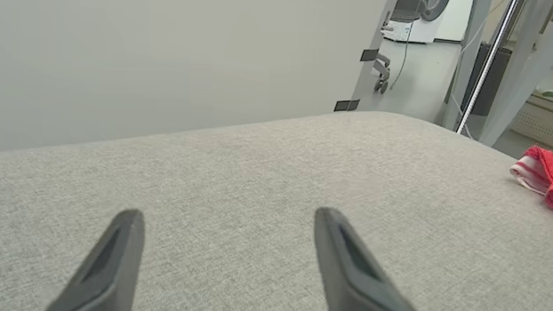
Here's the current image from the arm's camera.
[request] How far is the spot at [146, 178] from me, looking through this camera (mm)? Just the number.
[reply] 264
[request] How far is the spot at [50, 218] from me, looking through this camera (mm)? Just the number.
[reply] 202
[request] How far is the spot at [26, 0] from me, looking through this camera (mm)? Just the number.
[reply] 416
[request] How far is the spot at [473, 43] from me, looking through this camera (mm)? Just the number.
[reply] 1272
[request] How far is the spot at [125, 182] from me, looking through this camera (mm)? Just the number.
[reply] 254
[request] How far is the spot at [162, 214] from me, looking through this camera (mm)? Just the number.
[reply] 229
